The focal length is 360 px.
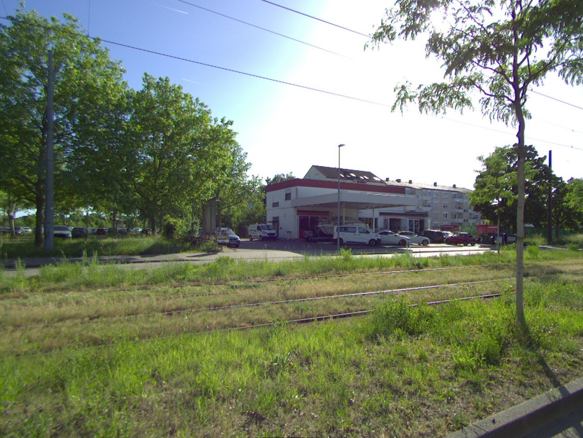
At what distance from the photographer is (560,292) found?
711 cm

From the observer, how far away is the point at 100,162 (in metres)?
23.6

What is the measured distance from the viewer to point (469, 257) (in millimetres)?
16419

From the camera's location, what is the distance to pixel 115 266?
36.0ft

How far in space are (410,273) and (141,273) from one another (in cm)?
754

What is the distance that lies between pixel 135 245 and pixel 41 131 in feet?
33.6

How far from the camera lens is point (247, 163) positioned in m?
71.2

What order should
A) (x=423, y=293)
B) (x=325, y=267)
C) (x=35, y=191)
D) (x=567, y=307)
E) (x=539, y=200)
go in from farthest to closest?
(x=539, y=200) > (x=35, y=191) > (x=325, y=267) > (x=423, y=293) > (x=567, y=307)

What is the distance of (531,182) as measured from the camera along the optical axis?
4734 cm

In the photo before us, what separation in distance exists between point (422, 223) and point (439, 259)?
41722 mm

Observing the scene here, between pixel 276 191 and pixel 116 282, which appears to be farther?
pixel 276 191

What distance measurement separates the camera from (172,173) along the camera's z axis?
27131 millimetres

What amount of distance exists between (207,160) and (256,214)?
26.0 metres

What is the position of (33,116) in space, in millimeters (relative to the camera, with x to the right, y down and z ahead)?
(-16530, -6305, 22934)

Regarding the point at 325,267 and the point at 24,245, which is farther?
the point at 24,245

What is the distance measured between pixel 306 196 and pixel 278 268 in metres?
28.8

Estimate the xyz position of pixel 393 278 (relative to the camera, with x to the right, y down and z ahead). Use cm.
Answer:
(270, 152, 951)

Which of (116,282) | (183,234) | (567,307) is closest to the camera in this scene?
(567,307)

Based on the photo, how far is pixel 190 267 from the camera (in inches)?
439

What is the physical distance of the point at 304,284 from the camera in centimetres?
836

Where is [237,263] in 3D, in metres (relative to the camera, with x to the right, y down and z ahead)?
(-1.80, 1.42, 11.84)

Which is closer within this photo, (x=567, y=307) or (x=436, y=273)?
(x=567, y=307)

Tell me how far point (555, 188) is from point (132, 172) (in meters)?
56.5
